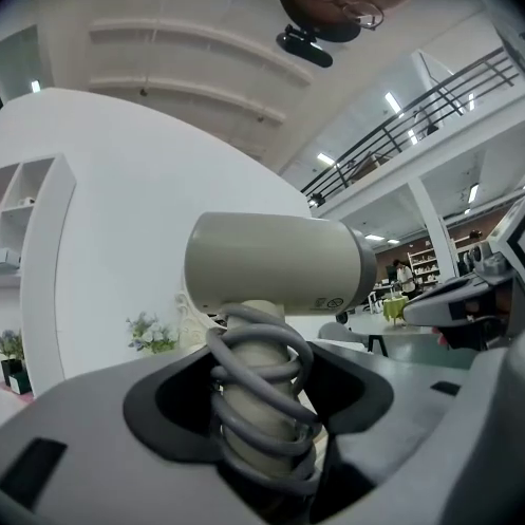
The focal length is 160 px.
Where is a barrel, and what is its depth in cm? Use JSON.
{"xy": [276, 263], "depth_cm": 9.4}
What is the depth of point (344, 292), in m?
0.098
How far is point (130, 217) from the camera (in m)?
0.691
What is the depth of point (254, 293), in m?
0.096
